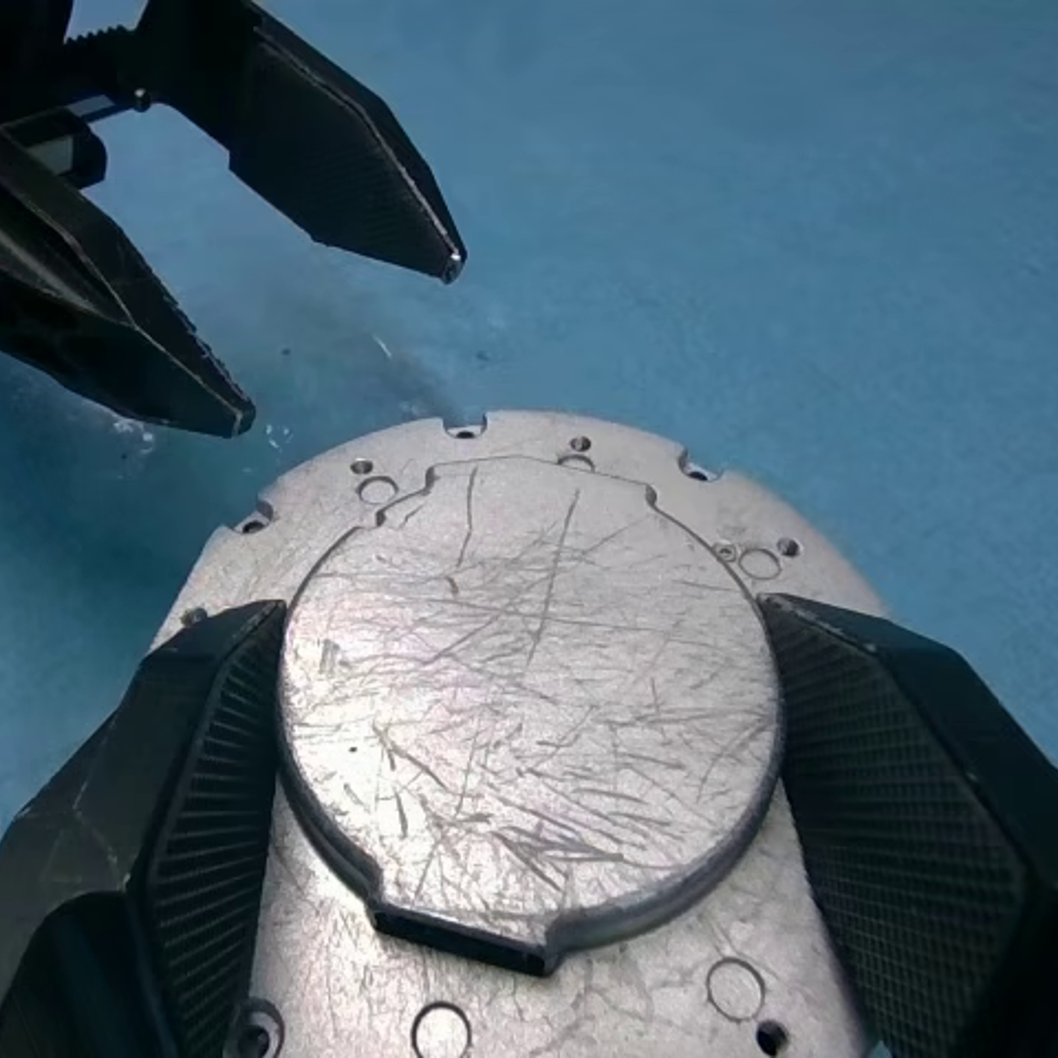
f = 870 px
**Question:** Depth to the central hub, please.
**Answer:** Close to 9.1 cm.

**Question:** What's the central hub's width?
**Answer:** It's about 5.6 cm across.

